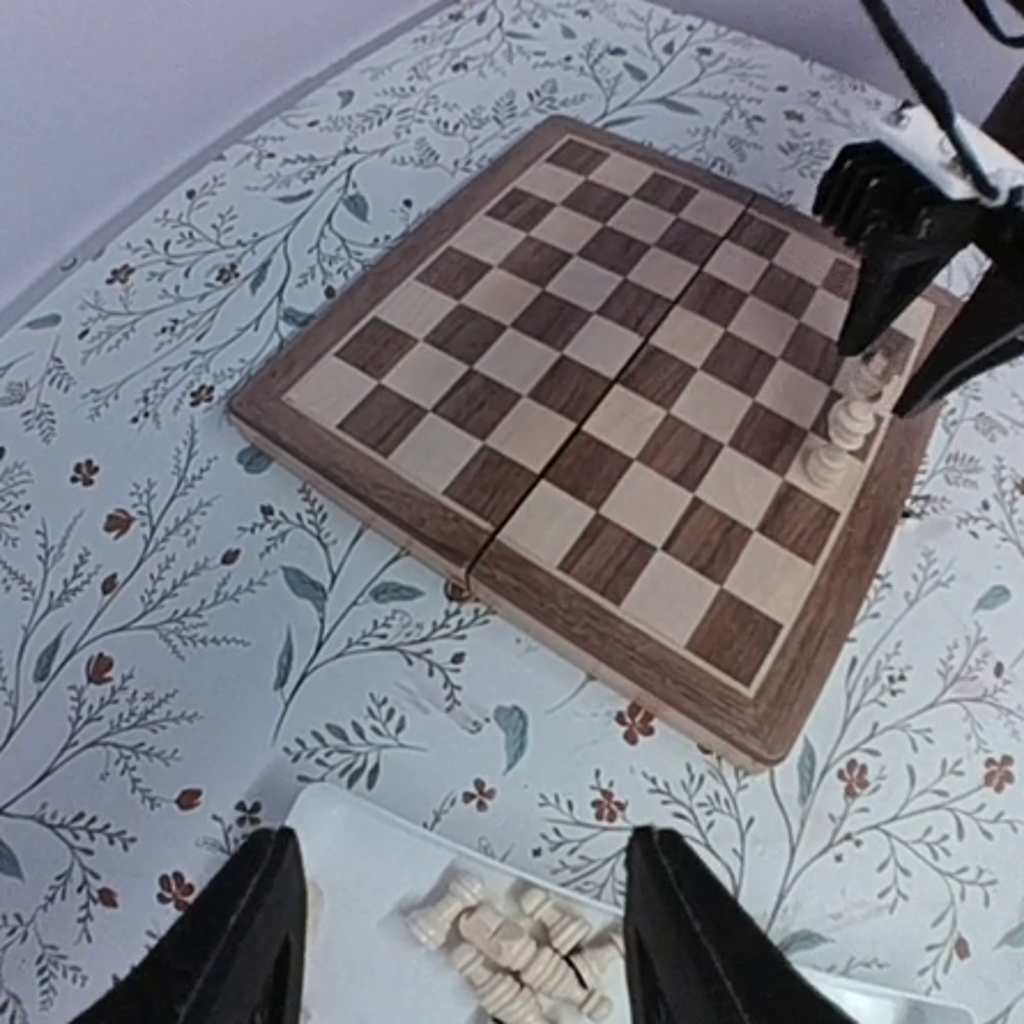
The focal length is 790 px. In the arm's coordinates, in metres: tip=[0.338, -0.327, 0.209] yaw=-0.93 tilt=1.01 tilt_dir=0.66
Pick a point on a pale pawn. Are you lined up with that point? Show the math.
Pale pawn: pixel (431, 921)
Where the gripper would land if it went straight down: (489, 893)
Error right in the picture ≈ -0.021 m
Error up in the picture ≈ -0.011 m
Picture right, in the arm's axes = (cos(yaw), sin(yaw)) = (cos(-0.93), sin(-0.93)) = (0.598, -0.802)
Picture up, in the arm's axes = (-sin(yaw), cos(yaw)) = (0.802, 0.598)
Move = error right × picture right + error up × picture up = -0.021 × (0.598, -0.802) + (-0.011) × (0.802, 0.598) = (-0.021, 0.010) m
Target = tip + move = (0.338, -0.327) + (-0.021, 0.010) = (0.317, -0.317) m
Length of the move = √((-0.021)² + 0.010²) = 0.023 m
Lined up (within 0.02 m)? 0.023 ≥ 0.02, so no
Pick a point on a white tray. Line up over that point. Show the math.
White tray: pixel (373, 868)
Where the gripper would land if it went straight down: (489, 893)
Error right in the picture ≈ -0.044 m
Error up in the picture ≈ 0.009 m
Picture right, in the arm's axes = (cos(yaw), sin(yaw)) = (cos(-0.93), sin(-0.93)) = (0.598, -0.802)
Picture up, in the arm's axes = (-sin(yaw), cos(yaw)) = (0.802, 0.598)
Move = error right × picture right + error up × picture up = -0.044 × (0.598, -0.802) + 0.009 × (0.802, 0.598) = (-0.019, 0.041) m
Target = tip + move = (0.338, -0.327) + (-0.019, 0.041) = (0.319, -0.286) m
Length of the move = √((-0.019)² + 0.041²) = 0.045 m
Lined up already (within 0.02 m)? 0.045 ≥ 0.02, so no
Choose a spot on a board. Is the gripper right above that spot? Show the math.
Board: pixel (574, 392)
Where the gripper would land if it went straight down: (489, 893)
Error right in the picture ≈ 0.042 m
Error up in the picture ≈ 0.209 m
Picture right, in the arm's axes = (cos(yaw), sin(yaw)) = (cos(-0.93), sin(-0.93)) = (0.598, -0.802)
Picture up, in the arm's axes = (-sin(yaw), cos(yaw)) = (0.802, 0.598)
Move = error right × picture right + error up × picture up = 0.042 × (0.598, -0.802) + 0.209 × (0.802, 0.598) = (0.193, 0.091) m
Target = tip + move = (0.338, -0.327) + (0.193, 0.091) = (0.531, -0.236) m
Length of the move = √(0.193² + 0.091²) = 0.213 m
Lined up (within 0.02 m)? 0.213 ≥ 0.02, so no
